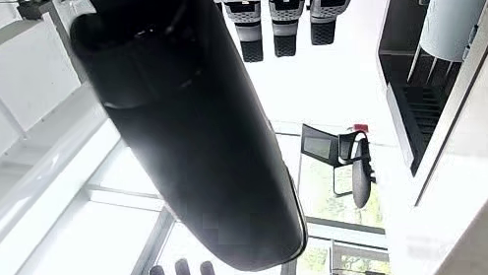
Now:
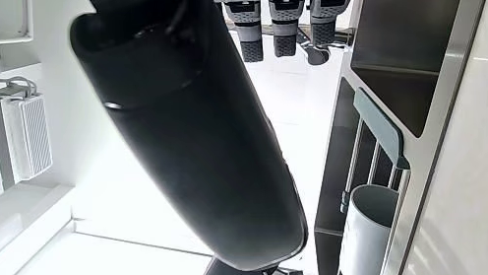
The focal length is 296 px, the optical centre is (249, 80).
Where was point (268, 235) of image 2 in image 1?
on the gripper
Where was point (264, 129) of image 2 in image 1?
on the gripper
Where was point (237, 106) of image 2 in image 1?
on the gripper
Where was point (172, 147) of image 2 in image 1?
on the gripper
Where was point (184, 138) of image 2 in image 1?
on the gripper
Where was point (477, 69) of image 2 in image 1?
out of view
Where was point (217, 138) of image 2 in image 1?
on the gripper
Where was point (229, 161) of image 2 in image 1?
on the gripper
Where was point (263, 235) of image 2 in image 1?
on the gripper
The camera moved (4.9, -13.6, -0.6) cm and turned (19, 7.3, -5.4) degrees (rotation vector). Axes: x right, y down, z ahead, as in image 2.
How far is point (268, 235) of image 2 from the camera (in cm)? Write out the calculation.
Match in image 1: it moves with the camera, so can't triangulate
Estimated depth ≈ 8.1 cm
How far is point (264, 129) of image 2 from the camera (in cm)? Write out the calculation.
Match in image 1: it moves with the camera, so can't triangulate
Estimated depth ≈ 7.2 cm
